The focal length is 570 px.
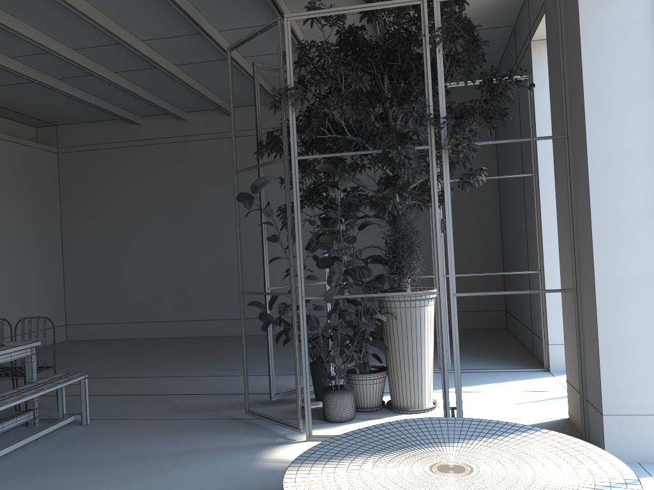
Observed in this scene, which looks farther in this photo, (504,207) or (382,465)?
(504,207)

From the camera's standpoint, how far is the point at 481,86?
16.0 feet

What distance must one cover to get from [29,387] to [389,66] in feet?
13.7

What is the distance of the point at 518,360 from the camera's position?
714 centimetres

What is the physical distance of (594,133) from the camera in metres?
3.77

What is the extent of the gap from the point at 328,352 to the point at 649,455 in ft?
9.47

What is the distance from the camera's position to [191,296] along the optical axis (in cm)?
1087

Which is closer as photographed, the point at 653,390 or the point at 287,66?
the point at 653,390

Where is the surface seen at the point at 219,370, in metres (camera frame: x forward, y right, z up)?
(7.51, -1.43, -1.66)

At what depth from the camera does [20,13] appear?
6288 millimetres

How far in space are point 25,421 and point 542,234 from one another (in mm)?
5612

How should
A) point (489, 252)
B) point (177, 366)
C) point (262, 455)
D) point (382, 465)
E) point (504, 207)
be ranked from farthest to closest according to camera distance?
point (489, 252), point (504, 207), point (177, 366), point (262, 455), point (382, 465)

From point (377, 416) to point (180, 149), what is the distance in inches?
296

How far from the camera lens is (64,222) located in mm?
11346

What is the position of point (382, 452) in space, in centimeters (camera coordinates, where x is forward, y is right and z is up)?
(312, 31, -115)

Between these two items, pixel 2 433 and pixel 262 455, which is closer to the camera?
pixel 262 455

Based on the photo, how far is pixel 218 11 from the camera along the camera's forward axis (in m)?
6.52

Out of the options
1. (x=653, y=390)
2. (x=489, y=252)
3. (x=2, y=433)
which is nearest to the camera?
(x=653, y=390)

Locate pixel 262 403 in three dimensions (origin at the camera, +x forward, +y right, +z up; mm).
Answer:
(5705, -653, -1599)

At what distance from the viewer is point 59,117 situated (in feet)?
35.4

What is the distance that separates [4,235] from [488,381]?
837 cm

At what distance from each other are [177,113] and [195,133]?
0.53 metres

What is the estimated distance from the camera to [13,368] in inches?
228
